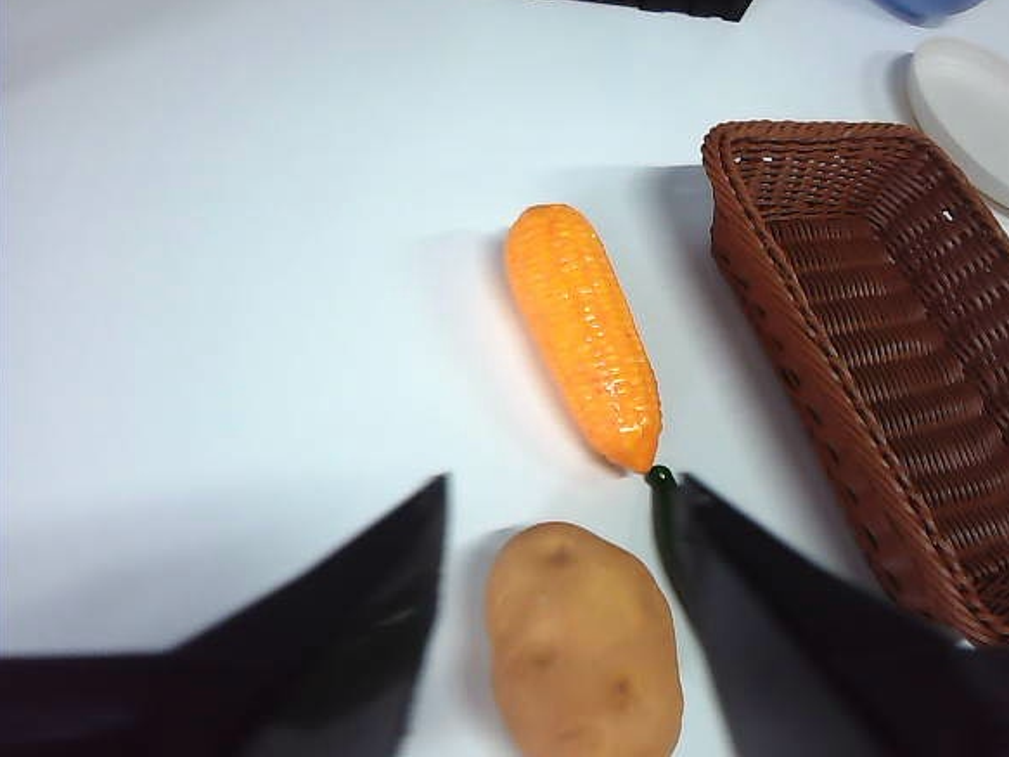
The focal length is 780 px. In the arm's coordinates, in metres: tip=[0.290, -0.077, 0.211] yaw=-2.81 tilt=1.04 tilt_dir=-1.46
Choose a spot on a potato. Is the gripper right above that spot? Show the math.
Potato: pixel (587, 686)
Spot straight below the gripper: (381, 729)
Gap right in the picture ~ 0.050 m
Gap up in the picture ~ 0.002 m
Picture right, in the arm's axes = (cos(yaw), sin(yaw)) = (cos(-2.81), sin(-2.81)) = (-0.946, -0.326)
Picture up, in the arm's axes = (-sin(yaw), cos(yaw)) = (0.326, -0.946)
Move = gap right * picture right + gap up * picture up = 0.050 * (-0.946, -0.326) + 0.002 * (0.326, -0.946) = (-0.047, -0.018) m
Target = tip + move = (0.290, -0.077) + (-0.047, -0.018) = (0.243, -0.095) m
Distance to move = sqrt((-0.047)**2 + (-0.018)**2) = 0.050 m
Lined up (within 0.02 m)? 0.050 >= 0.02, so no
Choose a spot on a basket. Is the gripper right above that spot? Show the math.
Basket: pixel (940, 380)
Spot straight below the gripper: (381, 729)
Gap right in the picture ~ 0.286 m
Gap up in the picture ~ 0.190 m
Picture right, in the arm's axes = (cos(yaw), sin(yaw)) = (cos(-2.81), sin(-2.81)) = (-0.946, -0.326)
Picture up, in the arm's axes = (-sin(yaw), cos(yaw)) = (0.326, -0.946)
Move = gap right * picture right + gap up * picture up = 0.286 * (-0.946, -0.326) + 0.190 * (0.326, -0.946) = (-0.209, -0.273) m
Target = tip + move = (0.290, -0.077) + (-0.209, -0.273) = (0.081, -0.350) m
Distance to move = sqrt((-0.209)**2 + (-0.273)**2) = 0.344 m
Lined up (within 0.02 m)? 0.344 >= 0.02, so no
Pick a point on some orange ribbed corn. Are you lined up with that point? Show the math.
Orange ribbed corn: pixel (563, 281)
Spot straight below the gripper: (381, 729)
Gap right in the picture ~ 0.049 m
Gap up in the picture ~ 0.173 m
Picture right, in the arm's axes = (cos(yaw), sin(yaw)) = (cos(-2.81), sin(-2.81)) = (-0.946, -0.326)
Picture up, in the arm's axes = (-sin(yaw), cos(yaw)) = (0.326, -0.946)
Move = gap right * picture right + gap up * picture up = 0.049 * (-0.946, -0.326) + 0.173 * (0.326, -0.946) = (0.010, -0.180) m
Target = tip + move = (0.290, -0.077) + (0.010, -0.180) = (0.300, -0.257) m
Distance to move = sqrt(0.010**2 + (-0.180)**2) = 0.180 m
Lined up (within 0.02 m)? 0.180 >= 0.02, so no
